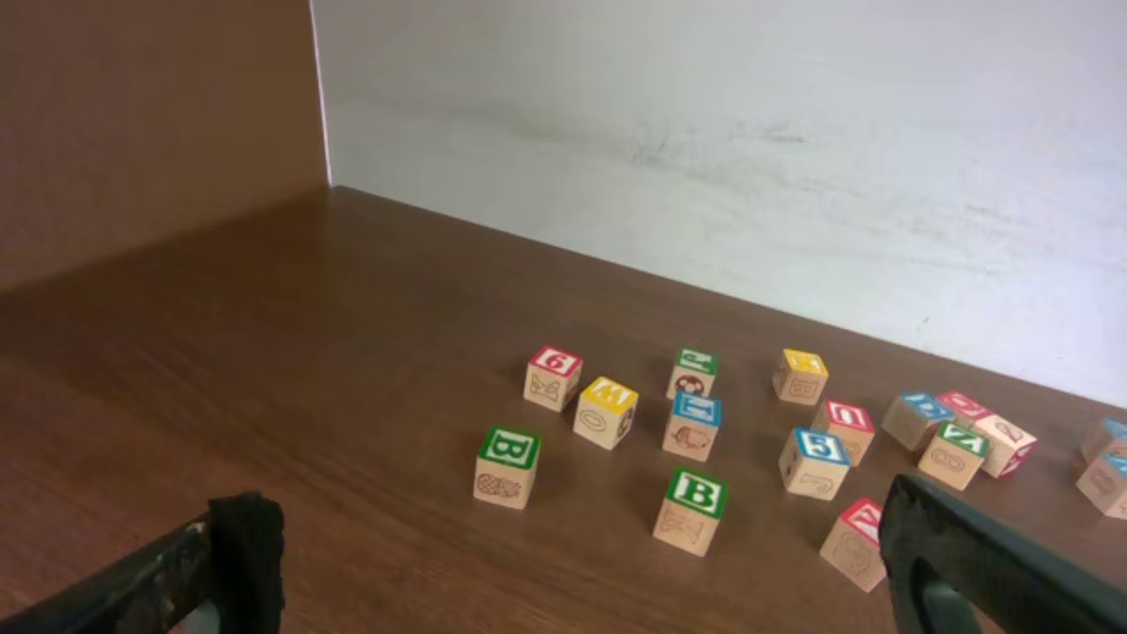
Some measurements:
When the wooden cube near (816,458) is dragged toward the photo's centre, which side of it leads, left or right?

left

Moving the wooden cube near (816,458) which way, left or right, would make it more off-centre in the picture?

right

